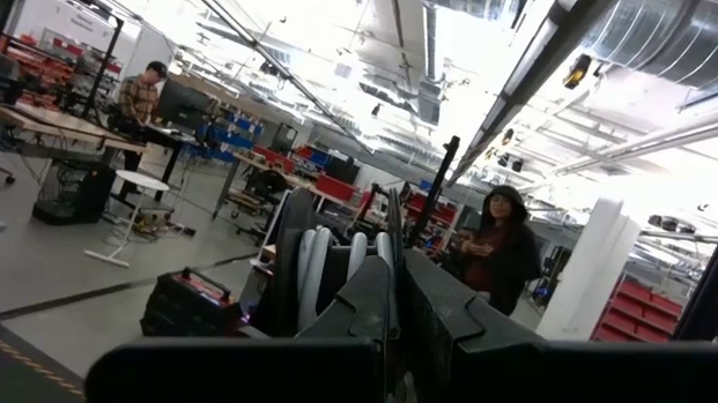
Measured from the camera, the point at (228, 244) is 4.86m away.
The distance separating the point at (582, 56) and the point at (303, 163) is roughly 3.62m.
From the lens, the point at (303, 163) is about 5.44m away.
